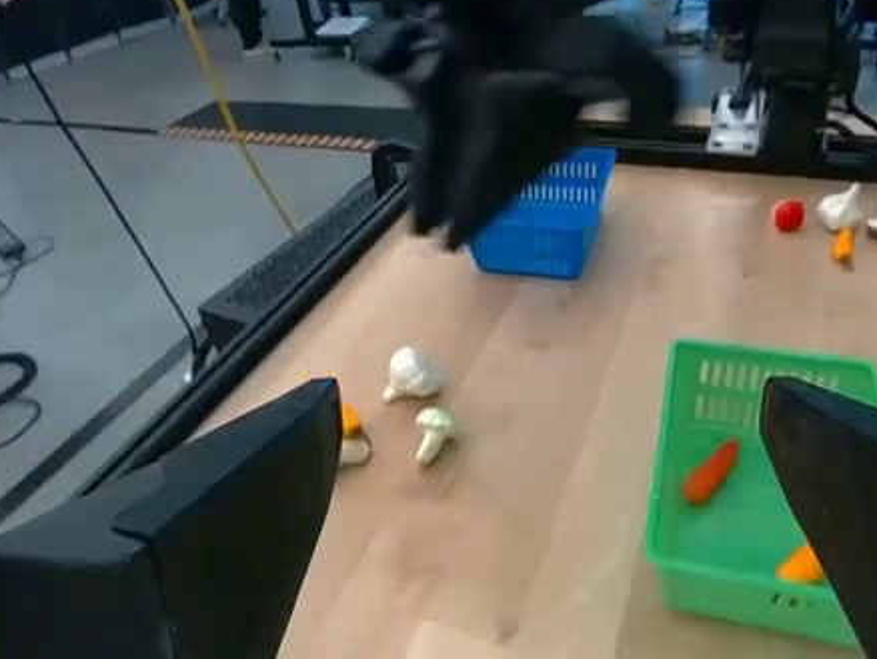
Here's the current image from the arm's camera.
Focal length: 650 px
Input: Viewed from the camera, which direction does the orange pepper near column 707, row 477 move if it trades places with the mushroom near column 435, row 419: right or left?
Output: left
Input: A sideways reach starts at the orange pepper near column 707, row 477 and ends at the mushroom. Which image direction is that, left or right?
Output: left
